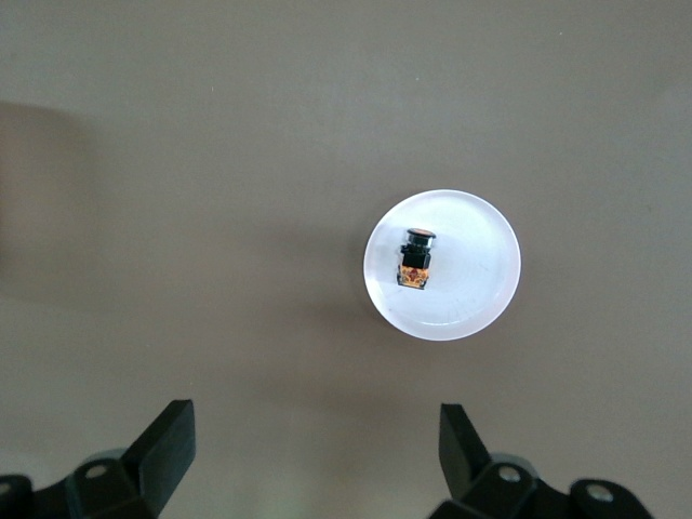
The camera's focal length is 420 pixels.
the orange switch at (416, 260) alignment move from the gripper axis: 93 millimetres right, 23 millimetres up.
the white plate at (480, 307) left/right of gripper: Right.
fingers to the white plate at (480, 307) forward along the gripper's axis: 350 millimetres.
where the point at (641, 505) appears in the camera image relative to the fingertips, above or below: Below.
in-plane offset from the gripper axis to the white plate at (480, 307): 177 millimetres right, 38 millimetres down.
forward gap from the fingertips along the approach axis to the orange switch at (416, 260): 331 millimetres.
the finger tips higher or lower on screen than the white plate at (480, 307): Lower.
